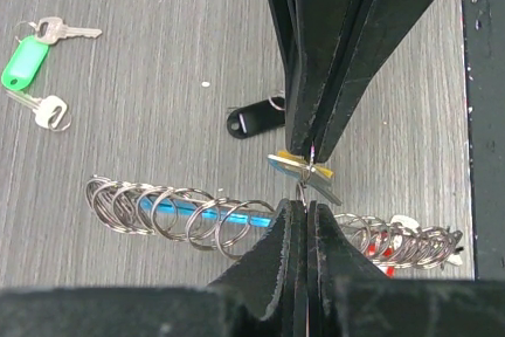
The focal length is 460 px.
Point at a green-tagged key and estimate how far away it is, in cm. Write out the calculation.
Position in the image: (27, 59)
Edges: (9, 89), (38, 41)
Size in the image = sqrt((38 - 9)^2 + (89 - 41)^2) = 56 px
Actual size: about 4.3 cm
Depth = focal length * actual size / size in the image = 460 * 4.3 / 56 = 35.3 cm
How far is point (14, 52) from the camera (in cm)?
35.8
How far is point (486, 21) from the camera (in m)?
0.34
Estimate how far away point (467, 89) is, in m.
0.33
